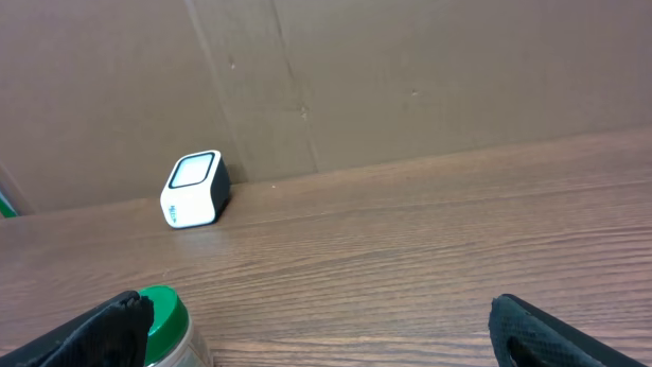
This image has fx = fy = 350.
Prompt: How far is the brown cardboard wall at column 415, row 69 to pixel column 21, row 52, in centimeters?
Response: 73.9

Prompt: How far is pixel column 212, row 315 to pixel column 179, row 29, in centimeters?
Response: 47.2

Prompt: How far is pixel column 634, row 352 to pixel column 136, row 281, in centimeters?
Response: 52.7

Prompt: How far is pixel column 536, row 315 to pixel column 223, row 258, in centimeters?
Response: 43.9

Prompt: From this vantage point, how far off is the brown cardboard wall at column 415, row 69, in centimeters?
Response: 54.6

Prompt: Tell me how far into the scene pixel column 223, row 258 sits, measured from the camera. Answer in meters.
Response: 0.468

